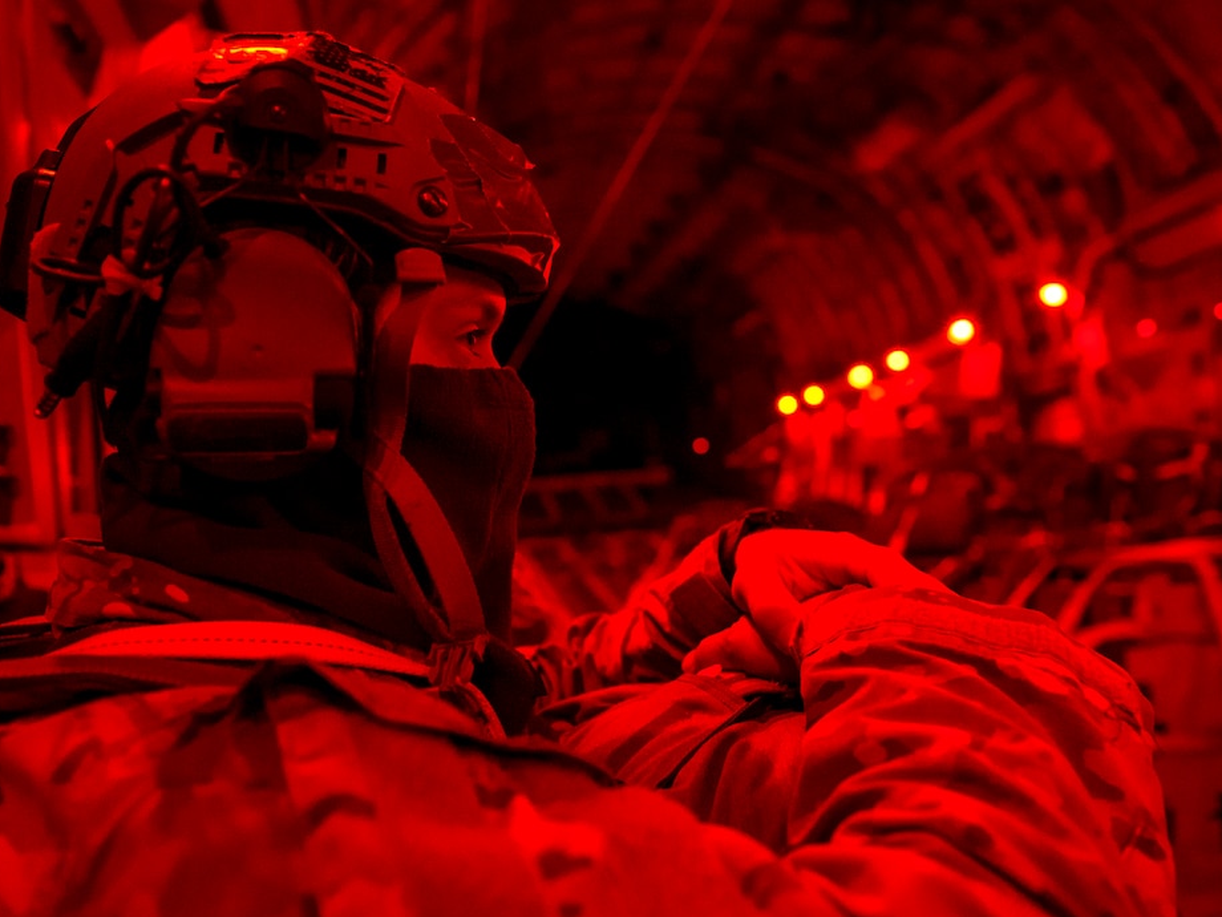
Please tell me the depth of the black face mask at (476, 467) as seen from the camera. In centimetres, please. Return JSON. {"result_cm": 70}
Please compute the straight-line distance between the chin strap at (412, 492) and the headset ear cup at (255, 358). In centimetres, please. Return JSON. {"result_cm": 10}
Guess how far the chin strap at (412, 492) is from the lens. In centimetres, please. Return JSON. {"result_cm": 67}
Work out whether the headset ear cup at (255, 358) or the spot at pixel (407, 719) is the more distant one. Return JSON. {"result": "headset ear cup at (255, 358)"}
How far apart are the spot at pixel (243, 493) and the black face mask at (476, 467) in real space, point to point? In centimetres, please. Return JSON. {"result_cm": 12}
So is the spot at pixel (245, 363) further from the camera than 130 centimetres, would you say? Return JSON. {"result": false}
